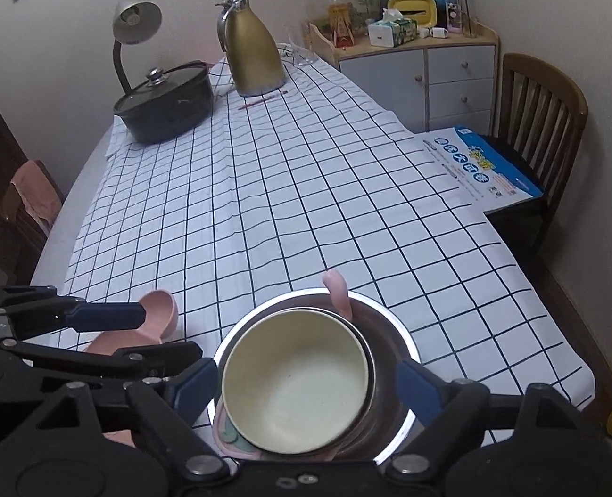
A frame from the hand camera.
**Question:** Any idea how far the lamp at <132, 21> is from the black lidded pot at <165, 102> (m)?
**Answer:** Roughly 0.326 metres

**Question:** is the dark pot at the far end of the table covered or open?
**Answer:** covered with a lid

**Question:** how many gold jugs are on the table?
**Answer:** just one

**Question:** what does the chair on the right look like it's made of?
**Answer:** it looks like it's made of wood.

